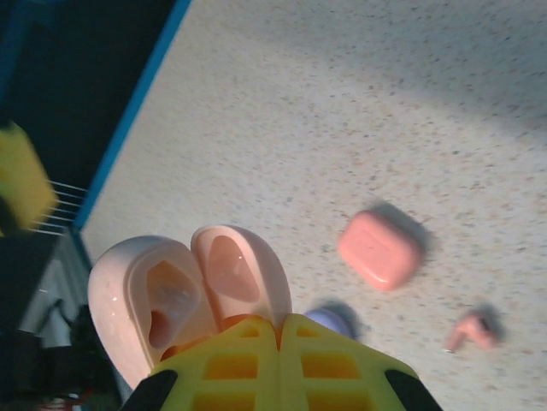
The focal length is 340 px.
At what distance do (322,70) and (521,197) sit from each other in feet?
0.694

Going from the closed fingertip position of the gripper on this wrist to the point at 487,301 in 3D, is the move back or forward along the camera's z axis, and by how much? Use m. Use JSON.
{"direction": "forward", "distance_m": 0.115}

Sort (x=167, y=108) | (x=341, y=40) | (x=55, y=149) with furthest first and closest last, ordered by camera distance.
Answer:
(x=55, y=149), (x=167, y=108), (x=341, y=40)

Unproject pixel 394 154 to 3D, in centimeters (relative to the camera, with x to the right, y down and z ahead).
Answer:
(9.6, -4.4, 26.8)

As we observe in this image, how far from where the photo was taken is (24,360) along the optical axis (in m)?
0.404

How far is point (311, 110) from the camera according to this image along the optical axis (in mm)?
333

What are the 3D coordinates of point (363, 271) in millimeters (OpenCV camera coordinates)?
(65, 46, 246)

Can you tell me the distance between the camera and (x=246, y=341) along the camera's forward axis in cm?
7.5

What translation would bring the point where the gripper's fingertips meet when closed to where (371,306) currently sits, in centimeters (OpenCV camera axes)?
(7.2, 4.0, 16.1)

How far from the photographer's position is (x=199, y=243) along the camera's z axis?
8.9 cm

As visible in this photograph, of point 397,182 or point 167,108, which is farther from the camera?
point 167,108

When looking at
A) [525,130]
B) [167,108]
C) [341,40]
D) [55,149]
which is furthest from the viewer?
[55,149]

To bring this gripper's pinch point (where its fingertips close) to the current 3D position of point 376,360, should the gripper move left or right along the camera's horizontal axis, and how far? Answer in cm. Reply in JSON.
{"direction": "right", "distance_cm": 1.9}

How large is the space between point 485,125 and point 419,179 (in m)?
0.056

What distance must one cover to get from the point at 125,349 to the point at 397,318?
20.8cm

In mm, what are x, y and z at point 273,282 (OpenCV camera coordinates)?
(0, 18, 82)

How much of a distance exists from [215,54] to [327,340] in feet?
1.542

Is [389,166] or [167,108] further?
[167,108]

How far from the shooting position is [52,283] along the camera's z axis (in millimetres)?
670

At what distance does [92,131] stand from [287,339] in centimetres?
67.6

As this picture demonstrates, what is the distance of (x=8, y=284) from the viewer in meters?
0.676

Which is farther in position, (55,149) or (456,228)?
(55,149)

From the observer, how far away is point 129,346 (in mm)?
78

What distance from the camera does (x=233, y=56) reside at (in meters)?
0.437

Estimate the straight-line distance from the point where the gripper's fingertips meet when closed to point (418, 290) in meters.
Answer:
0.175

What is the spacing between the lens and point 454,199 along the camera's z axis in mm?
233

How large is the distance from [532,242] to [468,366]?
0.280 ft
